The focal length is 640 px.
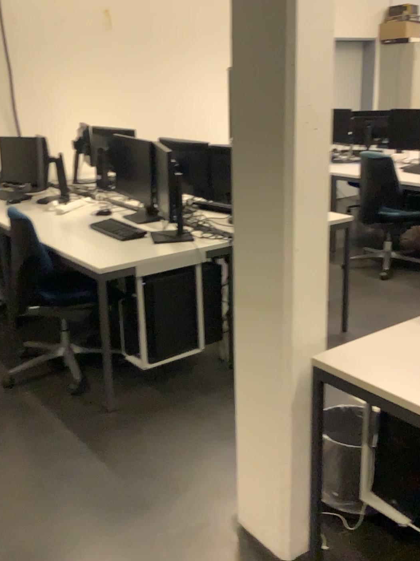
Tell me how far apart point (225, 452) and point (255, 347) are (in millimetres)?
863

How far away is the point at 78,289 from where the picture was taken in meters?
3.46

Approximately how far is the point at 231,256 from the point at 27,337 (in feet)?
7.51

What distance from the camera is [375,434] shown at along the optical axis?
7.15 ft

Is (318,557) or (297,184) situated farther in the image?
(318,557)

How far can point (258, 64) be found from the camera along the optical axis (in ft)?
5.92

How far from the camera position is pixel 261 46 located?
178cm

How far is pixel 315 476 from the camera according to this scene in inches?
83.8

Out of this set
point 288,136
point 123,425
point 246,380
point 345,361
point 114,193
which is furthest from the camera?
point 114,193

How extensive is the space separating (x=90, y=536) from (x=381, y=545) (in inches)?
39.2

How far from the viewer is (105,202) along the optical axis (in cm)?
444

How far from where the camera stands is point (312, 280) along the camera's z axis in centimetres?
188

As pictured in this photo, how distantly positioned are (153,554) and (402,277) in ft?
10.9

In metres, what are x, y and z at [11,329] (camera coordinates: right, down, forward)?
(-1.26, 0.31, 4.08)

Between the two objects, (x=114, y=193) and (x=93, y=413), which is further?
(x=114, y=193)

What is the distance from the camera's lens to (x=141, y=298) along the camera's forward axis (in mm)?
3206

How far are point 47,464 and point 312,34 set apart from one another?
199 centimetres

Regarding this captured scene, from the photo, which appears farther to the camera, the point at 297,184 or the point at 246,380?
the point at 246,380

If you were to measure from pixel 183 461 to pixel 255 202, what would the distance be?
1.27m

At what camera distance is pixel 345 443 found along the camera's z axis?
2.33 meters

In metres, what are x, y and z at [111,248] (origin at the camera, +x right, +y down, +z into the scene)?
(-0.51, -0.17, 3.27)

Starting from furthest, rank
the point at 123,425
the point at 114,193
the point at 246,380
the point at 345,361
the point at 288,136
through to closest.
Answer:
the point at 114,193 → the point at 123,425 → the point at 246,380 → the point at 345,361 → the point at 288,136

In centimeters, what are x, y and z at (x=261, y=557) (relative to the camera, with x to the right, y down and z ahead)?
(17, 92, 219)
